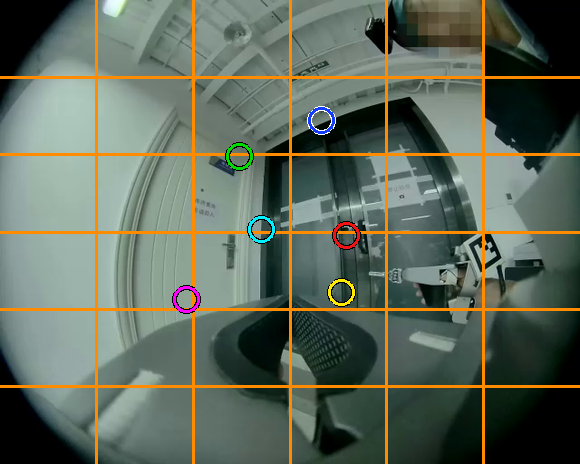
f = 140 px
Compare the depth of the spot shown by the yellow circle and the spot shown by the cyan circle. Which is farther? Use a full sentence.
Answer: The farther one is the spot shown by the cyan circle.
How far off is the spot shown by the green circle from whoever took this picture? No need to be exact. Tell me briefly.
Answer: 1386 millimeters from the camera.
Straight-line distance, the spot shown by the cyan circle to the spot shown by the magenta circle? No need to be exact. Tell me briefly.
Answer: Straight line: 984 millimeters.
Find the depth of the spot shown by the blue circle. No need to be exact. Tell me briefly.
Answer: Depth: 1385 millimeters.
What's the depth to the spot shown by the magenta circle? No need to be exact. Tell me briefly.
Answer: Estimated at 782 millimeters.
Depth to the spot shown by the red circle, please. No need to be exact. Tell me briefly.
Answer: The depth is 1086 millimeters.
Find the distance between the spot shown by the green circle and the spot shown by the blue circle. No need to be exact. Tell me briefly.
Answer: roughly 1079 millimeters
